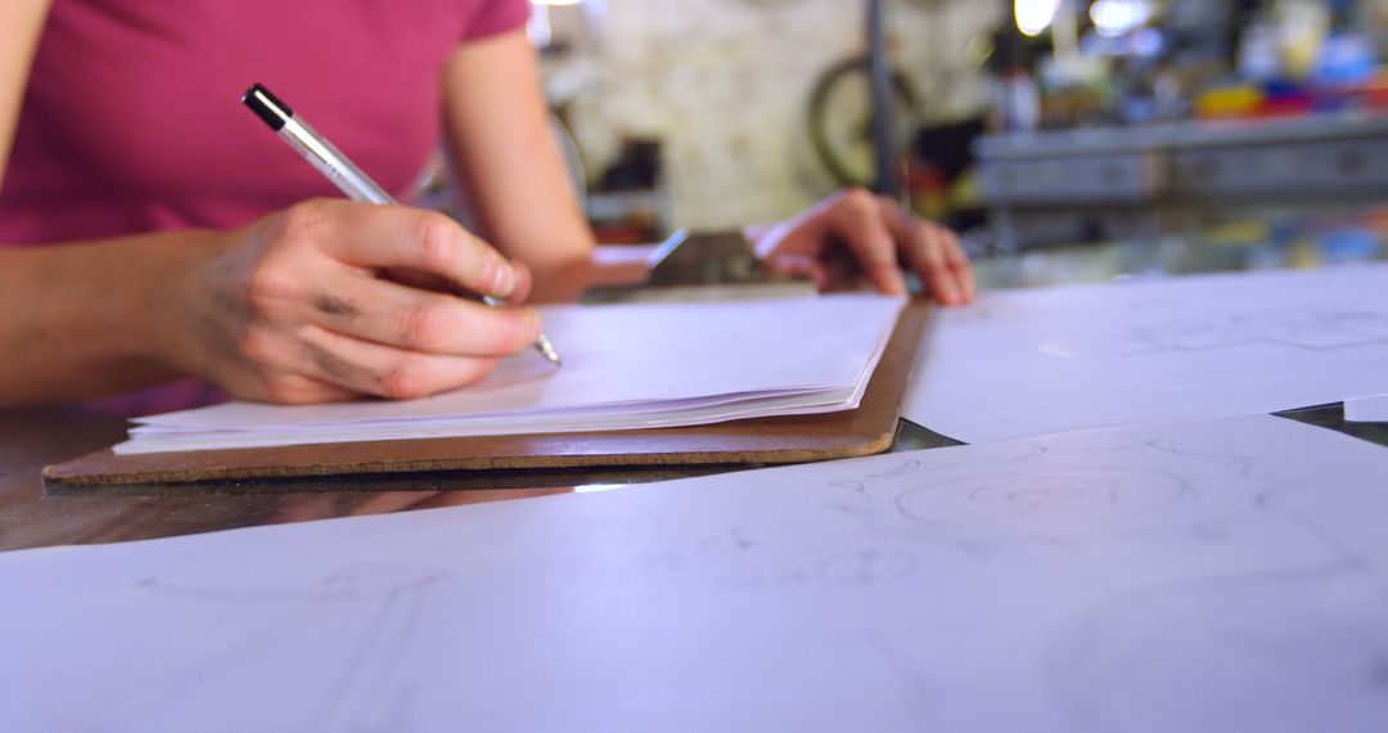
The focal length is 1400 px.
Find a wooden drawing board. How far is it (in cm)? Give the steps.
Location: (542, 448)
Opposite edges: (50, 482), (897, 413)
Apparent size = sqrt((897 - 50)^2 + (482 - 413)^2) = 850 px
True size: about 24.1 cm
Distance = focal length * true size / apparent size = 1400 * 24.1 / 850 = 39.7 cm
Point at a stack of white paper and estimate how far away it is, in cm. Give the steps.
Location: (599, 378)
Opposite edges: (116, 450), (892, 328)
Apparent size = sqrt((892 - 116)^2 + (450 - 328)^2) = 786 px
True size: about 25.2 cm
Distance = focal length * true size / apparent size = 1400 * 25.2 / 786 = 44.9 cm
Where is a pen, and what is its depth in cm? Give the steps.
Location: (342, 171)
Opposite edges: (247, 90), (560, 363)
Apparent size = sqrt((560 - 247)^2 + (363 - 90)^2) = 415 px
True size: about 13.5 cm
Distance = focal length * true size / apparent size = 1400 * 13.5 / 415 = 45.5 cm
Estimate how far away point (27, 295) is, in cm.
50.5
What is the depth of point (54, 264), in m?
0.509
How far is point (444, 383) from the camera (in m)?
0.459
